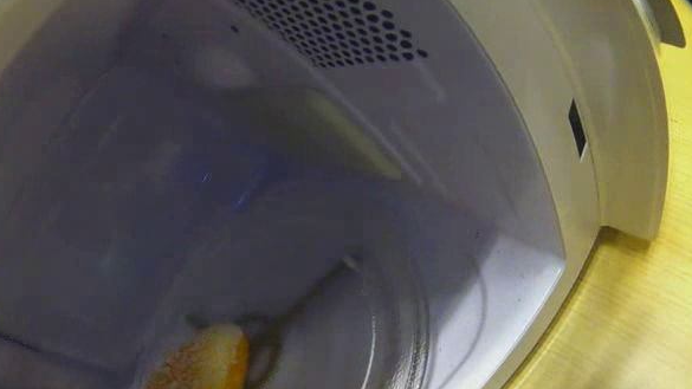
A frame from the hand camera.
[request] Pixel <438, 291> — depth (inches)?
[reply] 7.0in.
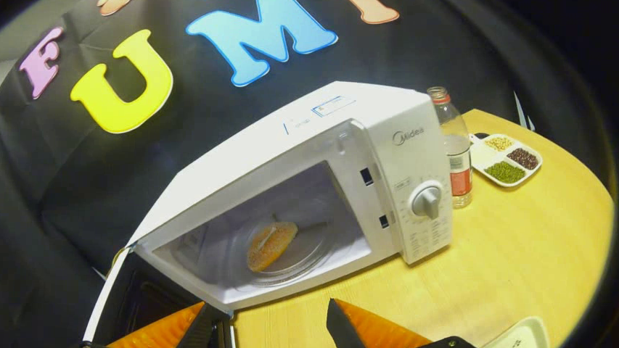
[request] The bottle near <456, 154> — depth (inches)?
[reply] 11.5in.
